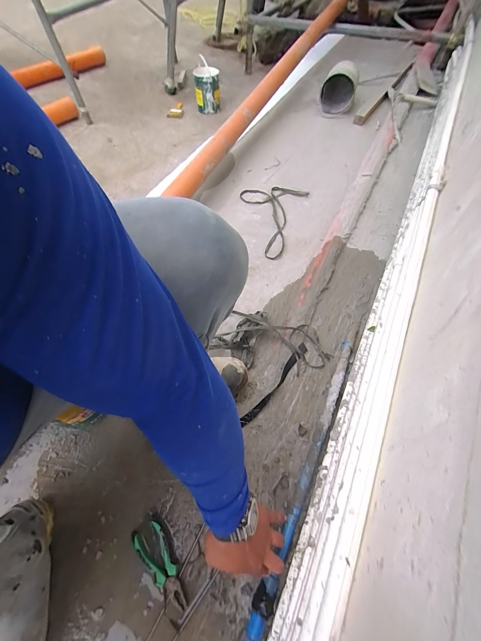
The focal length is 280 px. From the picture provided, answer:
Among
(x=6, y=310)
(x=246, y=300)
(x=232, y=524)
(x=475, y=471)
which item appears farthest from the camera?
(x=246, y=300)

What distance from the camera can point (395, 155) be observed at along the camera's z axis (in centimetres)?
127.7

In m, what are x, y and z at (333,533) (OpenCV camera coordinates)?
(0.122, 0.279, 0.361)

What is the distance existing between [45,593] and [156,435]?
0.49 metres

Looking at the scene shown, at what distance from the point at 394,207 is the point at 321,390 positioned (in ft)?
2.63

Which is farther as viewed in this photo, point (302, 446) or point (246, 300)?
point (246, 300)

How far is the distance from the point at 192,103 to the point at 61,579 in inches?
94.07

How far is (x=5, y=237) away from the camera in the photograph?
128 mm

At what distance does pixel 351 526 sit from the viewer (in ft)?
1.12

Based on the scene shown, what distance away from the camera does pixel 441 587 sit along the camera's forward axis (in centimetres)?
20.4

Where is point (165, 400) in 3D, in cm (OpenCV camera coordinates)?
(-6.5, 6.9, 23.8)

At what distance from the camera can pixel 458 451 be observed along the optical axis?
252mm

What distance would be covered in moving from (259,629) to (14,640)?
0.40 metres

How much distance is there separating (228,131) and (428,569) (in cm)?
136.6

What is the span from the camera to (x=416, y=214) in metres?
0.77

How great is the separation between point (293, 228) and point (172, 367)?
3.057 feet

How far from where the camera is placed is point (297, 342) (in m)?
0.77

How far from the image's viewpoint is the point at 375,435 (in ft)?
1.29

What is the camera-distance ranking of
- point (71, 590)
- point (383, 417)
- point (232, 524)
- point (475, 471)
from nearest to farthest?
point (475, 471) < point (232, 524) < point (383, 417) < point (71, 590)

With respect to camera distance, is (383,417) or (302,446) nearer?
(383,417)

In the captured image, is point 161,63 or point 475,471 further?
point 161,63

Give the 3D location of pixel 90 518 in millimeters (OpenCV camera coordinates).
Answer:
(-316, 417, 581)

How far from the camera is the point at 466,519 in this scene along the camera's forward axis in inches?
8.14
